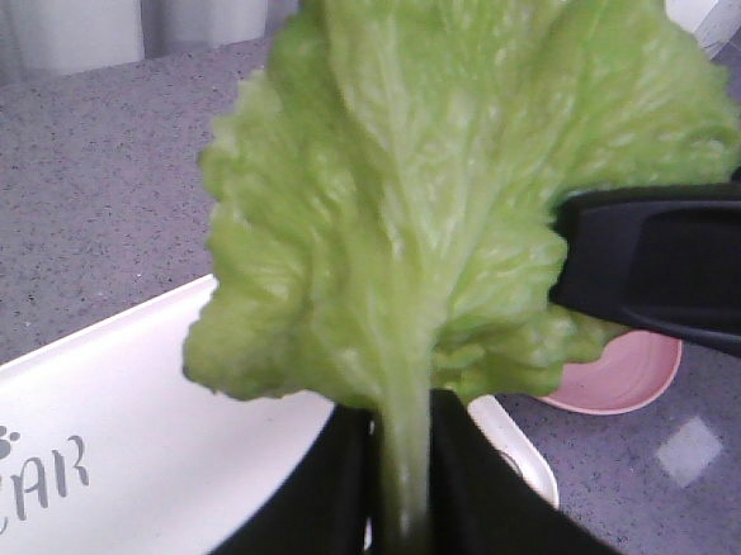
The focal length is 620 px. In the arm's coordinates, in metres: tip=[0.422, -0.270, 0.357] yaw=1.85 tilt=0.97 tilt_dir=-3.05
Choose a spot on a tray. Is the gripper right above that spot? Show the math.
Tray: pixel (141, 508)
Where the gripper would land: (391, 432)
Error right in the picture ≈ -0.060 m
Error up in the picture ≈ 0.038 m (measured in the arm's xy plane; from this camera angle, the point appears below the landing spot)
Picture right, in the arm's axes = (cos(yaw), sin(yaw)) = (cos(1.85), sin(1.85)) = (-0.276, 0.961)
Picture up, in the arm's axes = (-sin(yaw), cos(yaw)) = (-0.961, -0.276)
Move = error right × picture right + error up × picture up = -0.060 × (-0.276, 0.961) + 0.038 × (-0.961, -0.276) = (-0.020, -0.068) m
New position = tip + move = (0.422, -0.270) + (-0.020, -0.068) = (0.402, -0.338) m
Distance to move = √((-0.020)² + (-0.068)²) = 0.071 m
Lined up (within 0.02 m)? 0.071 ≥ 0.02, so no
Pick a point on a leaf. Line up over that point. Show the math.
Leaf: pixel (432, 190)
Where the gripper would land: (391, 432)
Error right in the picture ≈ -0.004 m
Error up in the picture ≈ 0.030 m
Picture right, in the arm's axes = (cos(yaw), sin(yaw)) = (cos(1.85), sin(1.85)) = (-0.276, 0.961)
Picture up, in the arm's axes = (-sin(yaw), cos(yaw)) = (-0.961, -0.276)
Move = error right × picture right + error up × picture up = -0.004 × (-0.276, 0.961) + 0.030 × (-0.961, -0.276) = (-0.028, -0.012) m
New position = tip + move = (0.422, -0.270) + (-0.028, -0.012) = (0.394, -0.282) m
Distance to move = √((-0.028)² + (-0.012)²) = 0.030 m
Lined up already (within 0.02 m)? 0.030 ≥ 0.02, so no
